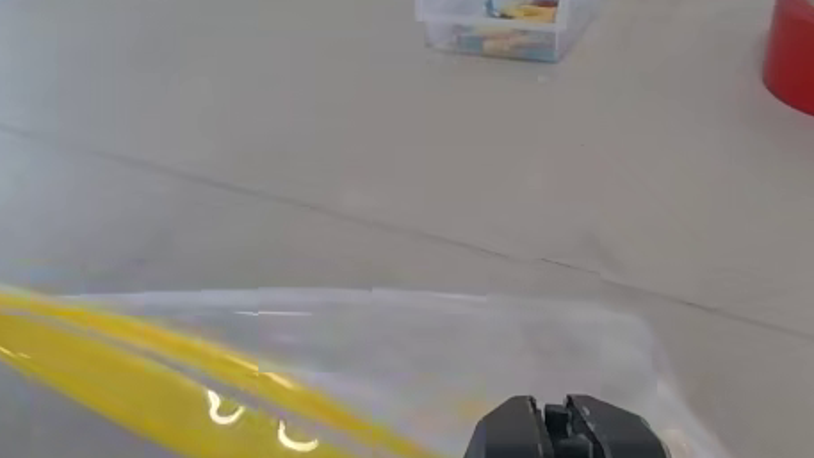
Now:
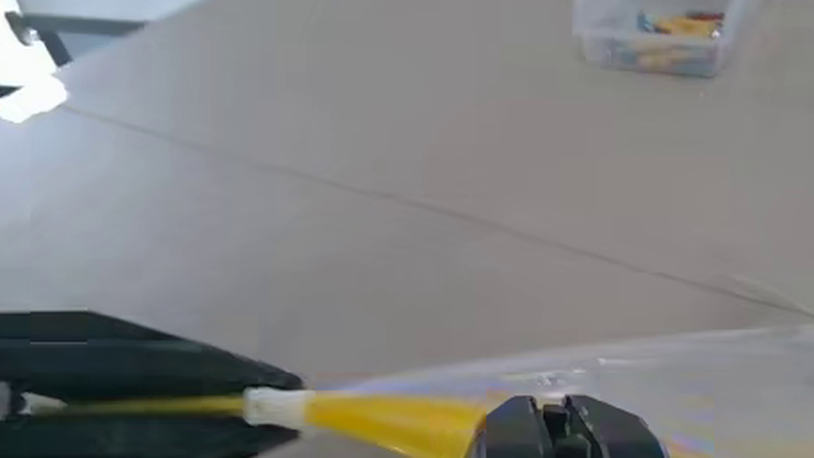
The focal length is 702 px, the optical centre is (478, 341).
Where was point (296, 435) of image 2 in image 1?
moved
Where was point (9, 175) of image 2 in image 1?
out of view
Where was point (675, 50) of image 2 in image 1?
[517, 35]
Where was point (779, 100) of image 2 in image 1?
[612, 84]
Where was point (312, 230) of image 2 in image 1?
[140, 219]
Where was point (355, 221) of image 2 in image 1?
[185, 209]
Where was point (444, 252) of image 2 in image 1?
[273, 237]
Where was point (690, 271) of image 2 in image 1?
[512, 249]
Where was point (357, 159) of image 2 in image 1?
[194, 146]
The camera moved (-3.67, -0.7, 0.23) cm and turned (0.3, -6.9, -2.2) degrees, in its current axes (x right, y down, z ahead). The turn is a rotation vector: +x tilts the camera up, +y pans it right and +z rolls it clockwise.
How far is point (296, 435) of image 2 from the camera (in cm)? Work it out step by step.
In image 1: it moved, so can't triangulate
Depth by eye ≈ 13.4 cm
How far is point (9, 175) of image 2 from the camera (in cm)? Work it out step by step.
In image 1: out of view, so can't triangulate
Depth by eye ≈ 46.1 cm
